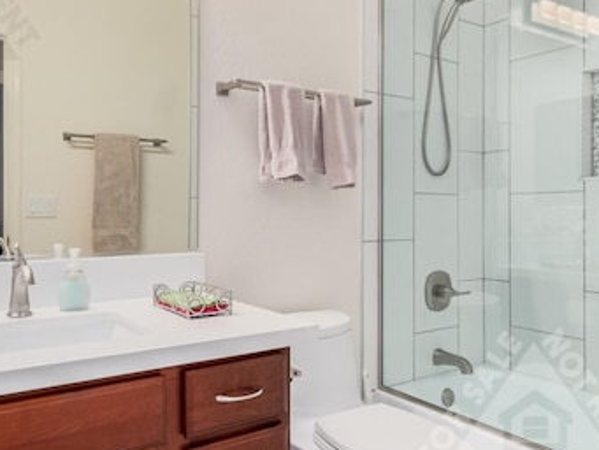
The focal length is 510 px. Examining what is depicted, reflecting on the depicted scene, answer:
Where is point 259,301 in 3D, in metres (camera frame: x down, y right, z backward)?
(0.27, -0.15, -1.82)

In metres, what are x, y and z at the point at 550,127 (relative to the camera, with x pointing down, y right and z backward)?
(-0.36, 0.90, -2.01)

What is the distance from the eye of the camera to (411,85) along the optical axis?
7.14 feet

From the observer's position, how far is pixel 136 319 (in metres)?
1.24

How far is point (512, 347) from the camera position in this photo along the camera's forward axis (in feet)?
6.84

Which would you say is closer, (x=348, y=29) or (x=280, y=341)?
(x=280, y=341)

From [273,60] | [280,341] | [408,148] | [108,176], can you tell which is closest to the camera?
[280,341]

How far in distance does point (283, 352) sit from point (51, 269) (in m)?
0.67

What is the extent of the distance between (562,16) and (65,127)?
1.73m

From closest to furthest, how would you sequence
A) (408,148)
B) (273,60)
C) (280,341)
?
(280,341) → (273,60) → (408,148)

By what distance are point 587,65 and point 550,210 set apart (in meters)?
0.50

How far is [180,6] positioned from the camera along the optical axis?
5.20ft

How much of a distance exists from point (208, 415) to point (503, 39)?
178 centimetres

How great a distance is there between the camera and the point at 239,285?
1.76 meters

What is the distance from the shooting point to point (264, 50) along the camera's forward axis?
1793 mm

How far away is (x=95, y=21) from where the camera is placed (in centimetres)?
142

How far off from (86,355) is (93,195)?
656mm

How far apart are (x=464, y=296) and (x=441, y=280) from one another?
0.10 meters

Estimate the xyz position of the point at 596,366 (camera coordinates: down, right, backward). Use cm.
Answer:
(45, 94, -183)

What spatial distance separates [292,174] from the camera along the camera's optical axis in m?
1.70

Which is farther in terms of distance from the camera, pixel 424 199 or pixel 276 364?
pixel 424 199

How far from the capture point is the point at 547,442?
1.75 m

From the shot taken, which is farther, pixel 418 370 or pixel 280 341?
pixel 418 370
